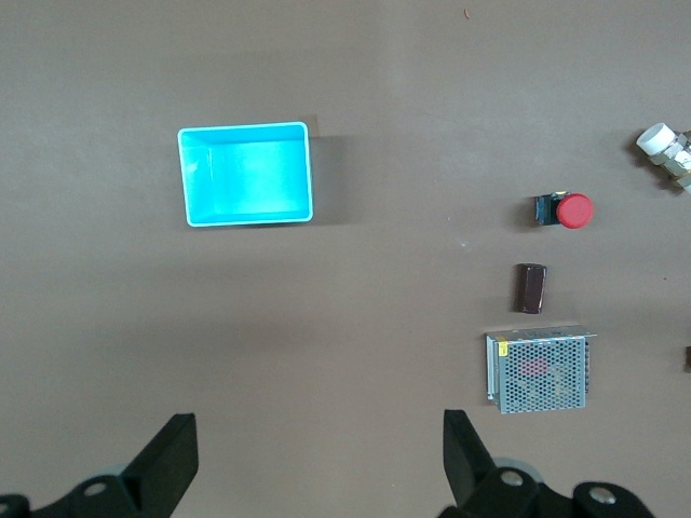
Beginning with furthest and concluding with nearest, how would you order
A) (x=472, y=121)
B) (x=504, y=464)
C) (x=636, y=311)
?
1. (x=504, y=464)
2. (x=636, y=311)
3. (x=472, y=121)

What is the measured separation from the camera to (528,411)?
536 millimetres

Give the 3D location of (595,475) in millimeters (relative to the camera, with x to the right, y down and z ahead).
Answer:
(351, 301, 590)

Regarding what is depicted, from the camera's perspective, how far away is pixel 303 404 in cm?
58.3

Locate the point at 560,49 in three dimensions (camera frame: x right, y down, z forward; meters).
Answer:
(0.255, -0.258, 0.498)

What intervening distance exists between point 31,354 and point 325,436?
428 mm

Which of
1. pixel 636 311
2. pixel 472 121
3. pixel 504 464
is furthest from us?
pixel 504 464

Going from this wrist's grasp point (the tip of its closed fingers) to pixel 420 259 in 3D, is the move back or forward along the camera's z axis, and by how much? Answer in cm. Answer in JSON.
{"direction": "forward", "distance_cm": 38.1}

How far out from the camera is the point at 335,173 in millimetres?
530

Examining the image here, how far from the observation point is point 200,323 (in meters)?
0.567

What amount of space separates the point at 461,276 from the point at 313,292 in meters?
0.195

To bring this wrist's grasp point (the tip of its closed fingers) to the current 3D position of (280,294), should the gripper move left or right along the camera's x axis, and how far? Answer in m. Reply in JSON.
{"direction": "left", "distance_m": 0.081}

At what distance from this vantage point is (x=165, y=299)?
563mm

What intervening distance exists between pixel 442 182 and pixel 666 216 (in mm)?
290

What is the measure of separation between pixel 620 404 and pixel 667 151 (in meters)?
0.336

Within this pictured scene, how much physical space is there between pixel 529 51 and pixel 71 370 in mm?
736

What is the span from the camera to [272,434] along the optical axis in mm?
592

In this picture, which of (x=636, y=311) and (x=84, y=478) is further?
(x=84, y=478)

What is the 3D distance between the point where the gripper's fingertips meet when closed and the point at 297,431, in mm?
464

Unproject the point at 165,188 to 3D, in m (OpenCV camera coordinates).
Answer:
(-0.237, -0.097, 0.538)

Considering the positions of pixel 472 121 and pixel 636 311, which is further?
pixel 636 311

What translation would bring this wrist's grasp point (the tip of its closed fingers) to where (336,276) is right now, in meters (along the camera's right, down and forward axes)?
(-0.006, -0.045, 0.387)

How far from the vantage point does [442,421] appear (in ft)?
1.908

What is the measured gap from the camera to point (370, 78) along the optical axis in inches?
20.06

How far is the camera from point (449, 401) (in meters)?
0.577

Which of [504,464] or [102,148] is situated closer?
[102,148]

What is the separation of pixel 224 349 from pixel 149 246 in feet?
0.555
